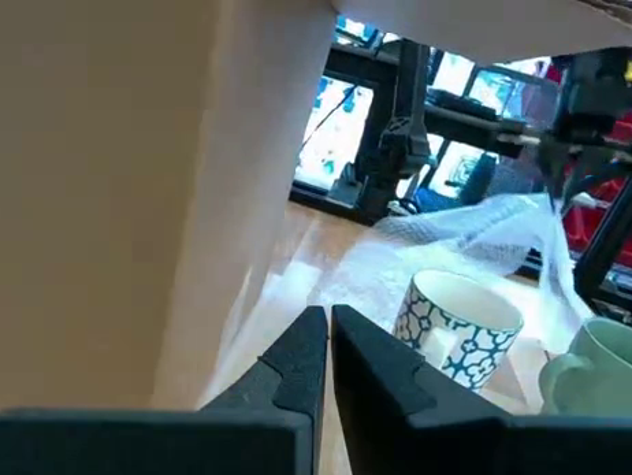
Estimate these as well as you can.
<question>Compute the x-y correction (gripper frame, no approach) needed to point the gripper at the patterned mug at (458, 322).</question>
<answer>right 105 mm; down 93 mm</answer>
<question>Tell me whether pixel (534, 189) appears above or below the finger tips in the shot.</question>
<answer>above</answer>
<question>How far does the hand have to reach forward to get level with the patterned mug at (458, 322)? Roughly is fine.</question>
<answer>approx. 169 mm</answer>
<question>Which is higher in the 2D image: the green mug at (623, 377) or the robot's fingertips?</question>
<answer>the robot's fingertips</answer>
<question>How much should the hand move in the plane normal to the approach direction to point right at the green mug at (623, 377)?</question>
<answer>right 230 mm; down 138 mm</answer>
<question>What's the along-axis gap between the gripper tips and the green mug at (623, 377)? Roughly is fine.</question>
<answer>approx. 169 mm</answer>
